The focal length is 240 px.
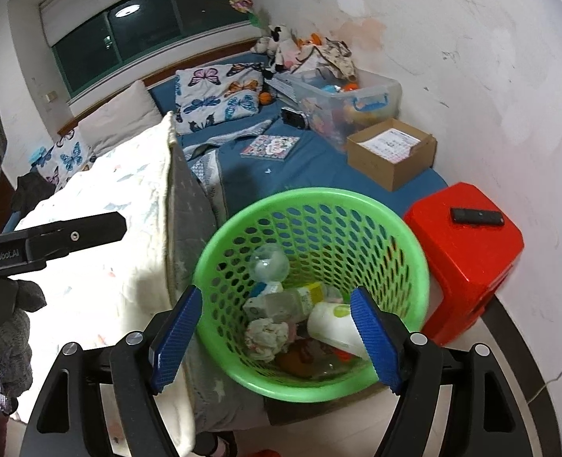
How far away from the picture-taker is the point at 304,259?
426mm

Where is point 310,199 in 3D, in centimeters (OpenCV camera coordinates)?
(4.3, -4.1, 34.4)

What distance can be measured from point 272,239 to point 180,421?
28.5 cm

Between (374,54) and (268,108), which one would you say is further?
(268,108)

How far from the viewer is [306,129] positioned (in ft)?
3.387

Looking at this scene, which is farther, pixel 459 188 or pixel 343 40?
pixel 343 40

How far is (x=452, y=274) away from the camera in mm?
404

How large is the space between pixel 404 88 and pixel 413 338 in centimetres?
93.1

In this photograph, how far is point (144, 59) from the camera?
5.243 feet

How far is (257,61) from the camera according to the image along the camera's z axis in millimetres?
1390

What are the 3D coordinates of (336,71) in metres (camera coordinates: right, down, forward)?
(0.260, -0.723, 0.934)

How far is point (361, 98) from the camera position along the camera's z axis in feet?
2.301

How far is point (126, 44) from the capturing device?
148.1 centimetres

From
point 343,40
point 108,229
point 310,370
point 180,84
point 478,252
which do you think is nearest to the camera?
point 108,229

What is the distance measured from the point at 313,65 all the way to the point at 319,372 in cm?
122.6

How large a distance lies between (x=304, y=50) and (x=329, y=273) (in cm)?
121.6

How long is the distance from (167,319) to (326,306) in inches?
9.57

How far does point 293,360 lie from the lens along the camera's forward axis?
36.3cm

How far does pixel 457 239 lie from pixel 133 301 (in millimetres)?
586

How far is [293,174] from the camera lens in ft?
2.706

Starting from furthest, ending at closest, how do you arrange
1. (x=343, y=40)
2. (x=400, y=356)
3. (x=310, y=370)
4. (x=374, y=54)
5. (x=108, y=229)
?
(x=343, y=40) > (x=374, y=54) > (x=310, y=370) > (x=108, y=229) > (x=400, y=356)

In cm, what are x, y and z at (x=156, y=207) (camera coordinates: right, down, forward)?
(-18.5, -3.0, 32.8)

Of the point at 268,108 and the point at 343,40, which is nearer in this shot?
the point at 343,40
